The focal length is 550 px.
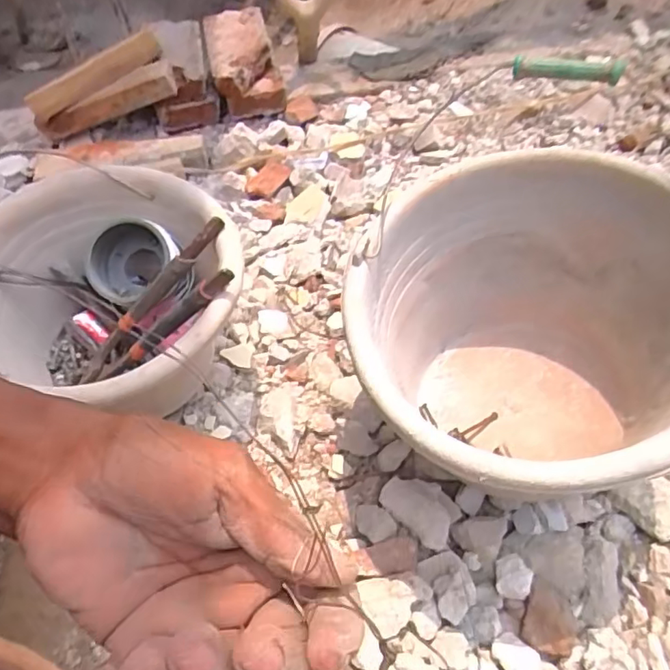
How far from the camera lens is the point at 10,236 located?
514 mm

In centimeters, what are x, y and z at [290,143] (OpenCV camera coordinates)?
(-7.1, -30.2, 86.4)

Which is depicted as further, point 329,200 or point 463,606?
point 329,200

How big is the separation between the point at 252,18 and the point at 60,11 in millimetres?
1851

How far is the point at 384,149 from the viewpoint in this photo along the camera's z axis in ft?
2.744

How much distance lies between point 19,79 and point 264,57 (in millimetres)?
1753

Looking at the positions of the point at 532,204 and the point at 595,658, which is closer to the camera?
the point at 595,658

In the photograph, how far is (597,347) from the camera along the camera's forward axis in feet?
1.751

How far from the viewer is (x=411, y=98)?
0.917 m

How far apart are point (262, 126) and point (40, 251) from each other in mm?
491

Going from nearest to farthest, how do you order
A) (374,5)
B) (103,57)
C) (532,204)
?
(532,204), (103,57), (374,5)

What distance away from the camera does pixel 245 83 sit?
0.871 metres

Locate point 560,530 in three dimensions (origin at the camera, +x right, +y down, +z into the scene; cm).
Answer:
(19.1, 16.6, 46.3)

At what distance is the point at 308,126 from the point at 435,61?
269mm

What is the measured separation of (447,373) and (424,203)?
0.619 feet

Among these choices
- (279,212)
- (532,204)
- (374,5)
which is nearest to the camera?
(532,204)

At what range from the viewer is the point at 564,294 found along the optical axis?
52.6cm

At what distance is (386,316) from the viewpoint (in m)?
0.459

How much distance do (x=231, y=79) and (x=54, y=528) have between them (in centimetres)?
80.1

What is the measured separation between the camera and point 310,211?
2.492 ft

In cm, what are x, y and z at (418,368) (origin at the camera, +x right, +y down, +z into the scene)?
(8.3, 3.3, 54.5)

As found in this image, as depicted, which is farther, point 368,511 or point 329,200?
point 329,200

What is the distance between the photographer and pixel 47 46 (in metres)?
2.358
